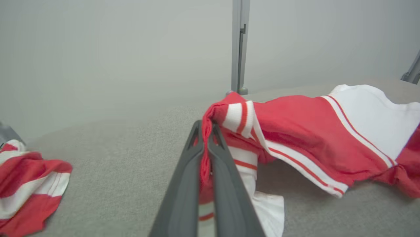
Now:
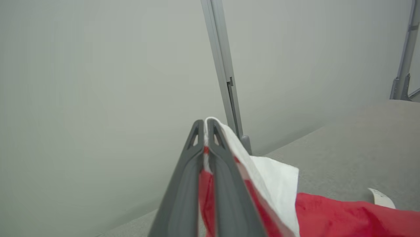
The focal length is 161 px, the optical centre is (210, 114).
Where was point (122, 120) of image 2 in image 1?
[139, 42]
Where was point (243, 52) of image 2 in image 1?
[261, 2]
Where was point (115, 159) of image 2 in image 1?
[128, 78]
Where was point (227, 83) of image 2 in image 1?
[240, 30]
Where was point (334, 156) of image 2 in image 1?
[314, 97]
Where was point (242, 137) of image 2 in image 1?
[242, 89]
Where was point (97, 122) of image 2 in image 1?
[118, 38]
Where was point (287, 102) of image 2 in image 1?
[291, 66]
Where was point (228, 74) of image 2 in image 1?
[243, 20]
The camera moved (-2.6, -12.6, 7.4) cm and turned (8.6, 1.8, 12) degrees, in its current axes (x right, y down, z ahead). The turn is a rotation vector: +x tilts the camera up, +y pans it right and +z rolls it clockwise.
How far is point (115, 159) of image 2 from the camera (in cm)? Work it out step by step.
Same point in image 1: (128, 78)
Lens distortion: small
Corrected for the turn = (128, 78) rotated by (-8.6, -1.8, -12) degrees = (120, 120)
Parallax in y = 120 - 159 = -39 px
Pixels from centre = 120 - 114 = 6 px
Depth = (focal length * move down - pixels from centre * move ahead) / parallax = (161 * (-12.6) - 6 * 7.4) / (-39) = (-2028.6 - 44.4) / (-39) = -2073 / (-39) = 53.2 cm
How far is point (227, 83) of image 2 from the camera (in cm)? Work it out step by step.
Same point in image 1: (240, 30)
Lens distortion: small
Corrected for the turn = (240, 30) rotated by (-8.6, -1.8, -12) degrees = (219, 55)
Parallax in y = 55 - 83 = -28 px
Pixels from centre = 55 - 114 = -59 px
Depth = (focal length * move down - pixels from centre * move ahead) / parallax = (161 * (-12.6) - (-59) * 7.4) / (-28) = (-2028.6 - (-436.6)) / (-28) = -1592 / (-28) = 56.9 cm
